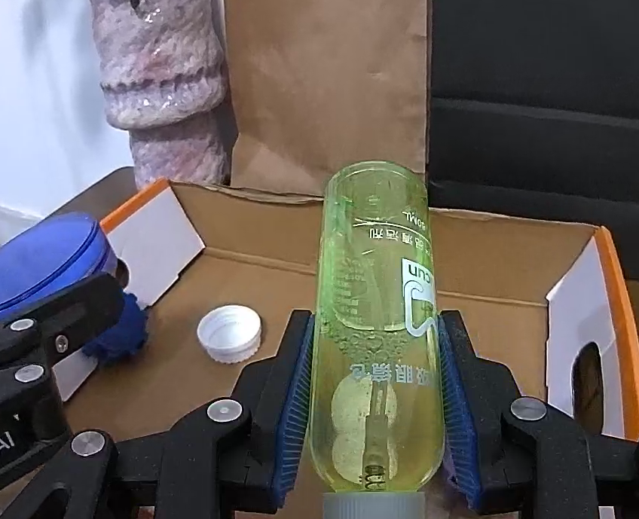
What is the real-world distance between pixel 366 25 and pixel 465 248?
188mm

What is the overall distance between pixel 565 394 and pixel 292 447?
0.182 meters

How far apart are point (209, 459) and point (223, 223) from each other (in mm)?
302

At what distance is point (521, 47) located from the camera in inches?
10.00

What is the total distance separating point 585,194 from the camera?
0.938 feet

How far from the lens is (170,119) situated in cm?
39.6

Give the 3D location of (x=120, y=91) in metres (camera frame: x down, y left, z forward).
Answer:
(-0.148, 0.190, 0.383)

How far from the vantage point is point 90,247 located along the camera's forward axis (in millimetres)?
148

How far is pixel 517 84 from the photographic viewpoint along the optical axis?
0.268 metres

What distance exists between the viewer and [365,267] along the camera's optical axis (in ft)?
0.359

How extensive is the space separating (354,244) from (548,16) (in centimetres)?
23.3

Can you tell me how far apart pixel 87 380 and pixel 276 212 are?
179 mm

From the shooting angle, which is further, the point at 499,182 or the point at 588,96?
the point at 499,182

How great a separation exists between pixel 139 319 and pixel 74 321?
0.178 m

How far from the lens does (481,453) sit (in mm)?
69

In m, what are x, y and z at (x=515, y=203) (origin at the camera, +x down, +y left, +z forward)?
(-0.038, -0.141, 0.312)

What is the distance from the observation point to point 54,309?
0.119 m

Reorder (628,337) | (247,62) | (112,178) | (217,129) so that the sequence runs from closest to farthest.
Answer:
(628,337), (247,62), (217,129), (112,178)

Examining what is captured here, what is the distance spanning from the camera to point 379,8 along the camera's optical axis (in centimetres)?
31.6

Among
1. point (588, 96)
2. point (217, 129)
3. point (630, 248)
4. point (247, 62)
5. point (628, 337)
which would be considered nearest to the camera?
point (628, 337)

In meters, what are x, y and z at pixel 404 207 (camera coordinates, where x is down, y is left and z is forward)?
(-0.014, -0.022, 0.121)

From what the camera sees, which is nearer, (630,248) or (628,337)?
(628,337)

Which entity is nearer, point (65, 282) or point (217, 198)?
point (65, 282)
